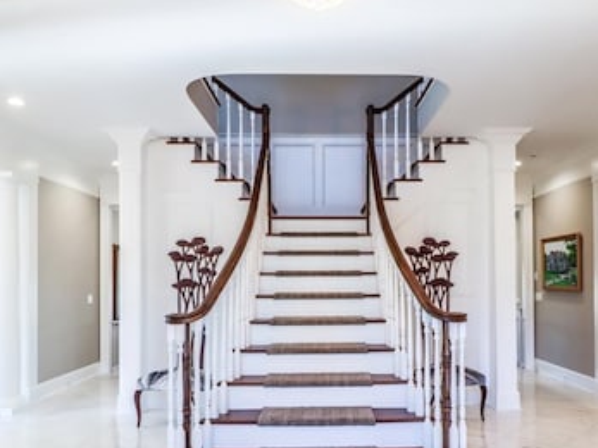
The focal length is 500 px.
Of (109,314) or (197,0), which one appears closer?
(197,0)

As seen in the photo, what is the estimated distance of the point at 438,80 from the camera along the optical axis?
141 inches

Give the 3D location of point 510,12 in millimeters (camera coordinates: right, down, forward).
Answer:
(1095, -1068, 2624)

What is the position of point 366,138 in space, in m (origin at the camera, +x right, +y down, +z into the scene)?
(0.79, -0.95, 5.79)

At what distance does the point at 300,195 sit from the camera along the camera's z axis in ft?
20.4

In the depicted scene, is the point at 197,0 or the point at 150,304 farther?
the point at 150,304

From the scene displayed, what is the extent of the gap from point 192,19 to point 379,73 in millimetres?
1268

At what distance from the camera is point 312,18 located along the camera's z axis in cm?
273

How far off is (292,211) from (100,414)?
3.09 m

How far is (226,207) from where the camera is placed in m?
5.24

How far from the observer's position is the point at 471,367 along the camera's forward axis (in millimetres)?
4943

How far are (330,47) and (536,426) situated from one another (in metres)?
3.35

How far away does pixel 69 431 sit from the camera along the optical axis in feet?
13.4

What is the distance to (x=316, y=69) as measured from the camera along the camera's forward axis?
3.43 meters

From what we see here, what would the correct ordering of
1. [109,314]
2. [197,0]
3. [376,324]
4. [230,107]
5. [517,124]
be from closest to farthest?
[197,0] < [376,324] < [517,124] < [230,107] < [109,314]

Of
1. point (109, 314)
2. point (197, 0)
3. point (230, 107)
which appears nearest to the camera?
point (197, 0)

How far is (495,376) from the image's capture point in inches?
178

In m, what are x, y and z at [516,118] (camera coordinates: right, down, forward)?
(1.90, -0.90, 4.34)

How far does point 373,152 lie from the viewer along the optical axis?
529cm

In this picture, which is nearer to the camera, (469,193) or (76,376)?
(469,193)

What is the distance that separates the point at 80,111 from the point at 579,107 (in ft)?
13.3

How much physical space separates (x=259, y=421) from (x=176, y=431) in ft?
1.58

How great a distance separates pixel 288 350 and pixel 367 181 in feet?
8.55
